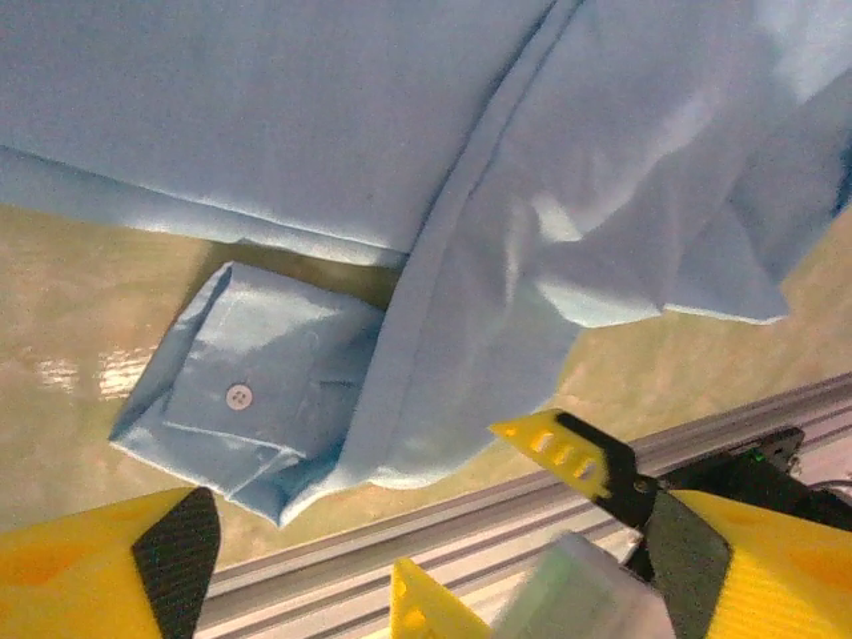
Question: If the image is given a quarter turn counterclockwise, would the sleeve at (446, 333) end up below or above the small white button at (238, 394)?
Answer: Above.

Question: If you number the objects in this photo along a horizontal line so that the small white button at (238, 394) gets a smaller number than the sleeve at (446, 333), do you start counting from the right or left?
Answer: Left.

